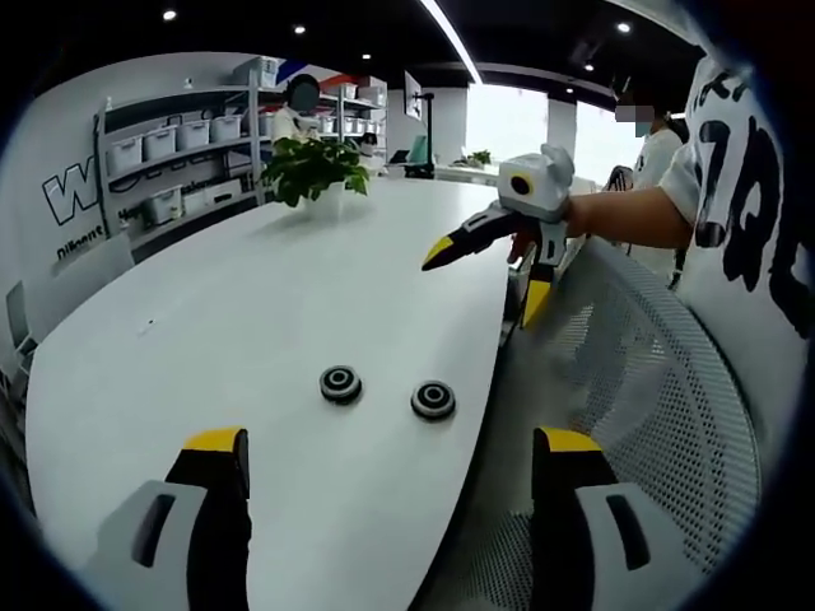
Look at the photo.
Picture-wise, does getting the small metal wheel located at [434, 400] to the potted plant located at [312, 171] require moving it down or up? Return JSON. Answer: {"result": "up"}
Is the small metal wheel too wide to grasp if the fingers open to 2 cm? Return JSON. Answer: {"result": true}
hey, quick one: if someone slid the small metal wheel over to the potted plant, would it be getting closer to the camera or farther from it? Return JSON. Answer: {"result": "farther"}
